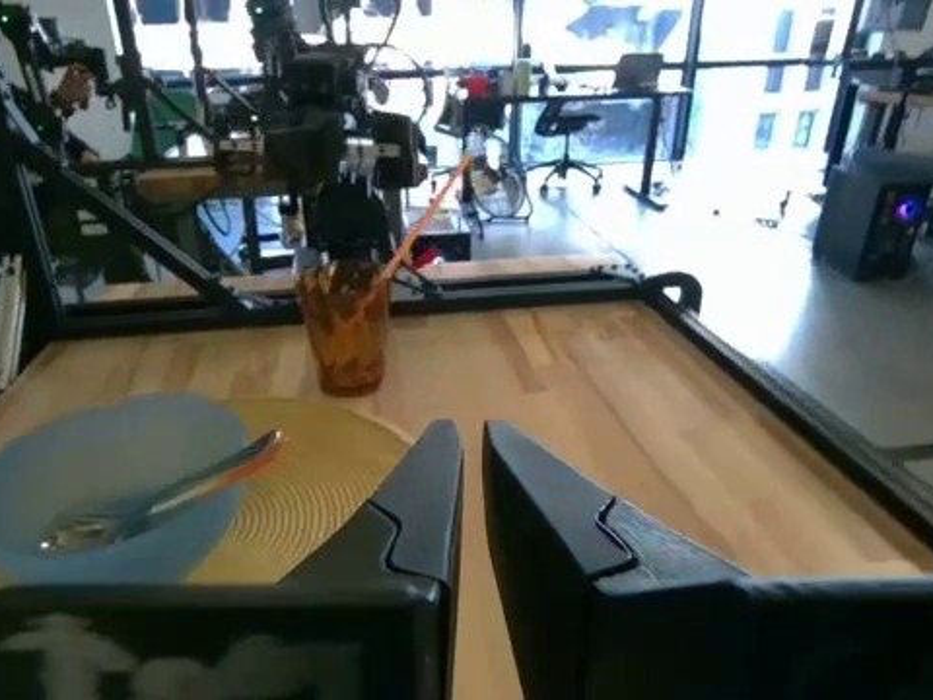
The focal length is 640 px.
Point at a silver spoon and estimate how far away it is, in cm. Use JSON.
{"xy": [90, 527], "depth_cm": 41.7}
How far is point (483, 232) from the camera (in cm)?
392.6
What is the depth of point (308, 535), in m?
0.43
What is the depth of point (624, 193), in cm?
476.5
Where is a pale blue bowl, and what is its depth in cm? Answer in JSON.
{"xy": [111, 450], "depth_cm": 46.4}
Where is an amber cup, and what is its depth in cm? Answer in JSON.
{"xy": [341, 288], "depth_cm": 57.5}
